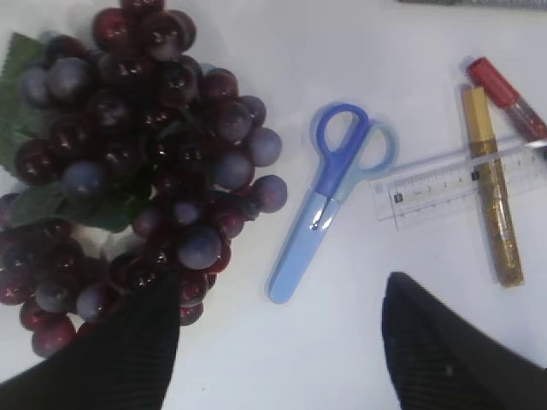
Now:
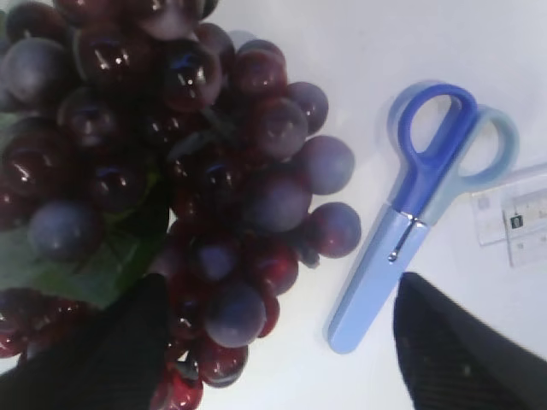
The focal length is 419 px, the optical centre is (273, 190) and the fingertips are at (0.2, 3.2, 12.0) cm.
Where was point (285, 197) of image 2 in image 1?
[235, 163]
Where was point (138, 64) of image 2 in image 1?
[145, 73]
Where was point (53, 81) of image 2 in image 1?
[82, 86]
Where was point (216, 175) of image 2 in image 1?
[189, 151]
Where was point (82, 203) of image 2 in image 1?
[100, 164]
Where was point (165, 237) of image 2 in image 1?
[149, 201]
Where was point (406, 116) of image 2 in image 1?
[321, 125]
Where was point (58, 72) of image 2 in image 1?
[86, 80]
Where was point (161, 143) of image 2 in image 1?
[152, 129]
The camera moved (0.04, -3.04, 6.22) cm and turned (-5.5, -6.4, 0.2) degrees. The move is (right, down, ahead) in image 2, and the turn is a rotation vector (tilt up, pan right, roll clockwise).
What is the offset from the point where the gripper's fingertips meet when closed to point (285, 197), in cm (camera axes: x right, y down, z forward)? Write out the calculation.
Same point in image 1: (235, 163)
Lens distortion: small
Without the rotation = (235, 163) rotated by (5.5, 6.4, -0.2) degrees = (282, 122)
Shift in y = 122 - 197 = -75 px
Pixels from centre = 122 - 190 = -68 px
Depth = (focal length * move down - pixels from centre * move ahead) / shift = (419 * (-3.04) - (-68) * 6.22) / (-75) = (-1273.76 - (-422.96)) / (-75) = -850.8 / (-75) = 11.3 cm
Right of the camera = (x - centre x) * depth / focal length = (285 - 273) * 11.3 / 419 = 0.3 cm
Down from the camera = (y - centre y) * depth / focal length = (197 - 190) * 11.3 / 419 = 0.2 cm
Offset = (right, down, depth) - fingertips = (0.3, 0.2, 11.3) - (0.2, 3.2, 12.0) = (0.1, -3.0, -0.7) cm
Would closing now pinch that exact spot? no
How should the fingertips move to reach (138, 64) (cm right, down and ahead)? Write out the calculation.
Same point in image 1: (145, 73)
Lens distortion: small
Without the rotation = (145, 73) rotated by (5.5, 6.4, -0.2) degrees = (191, 33)
Shift in x = 191 - 138 = 53 px
Pixels from centre = 191 - 273 = -82 px
Depth = (focal length * move right - pixels from centre * move ahead) / shift = (419 * 0.04 - (-82) * 6.22) / 53 = (16.76 - (-510.04)) / 53 = 526.8 / 53 = 9.9 cm
Right of the camera = (x - centre x) * depth / focal length = (138 - 273) * 9.9 / 419 = -3.2 cm
Down from the camera = (y - centre y) * depth / focal length = (64 - 190) * 9.9 / 419 = -3.0 cm
Offset = (right, down, depth) - fingertips = (-3.2, -3.0, 9.9) - (0.2, 3.2, 12.0) = (-3.4, -6.2, -2.1) cm
Would closing now pinch that exact spot? no
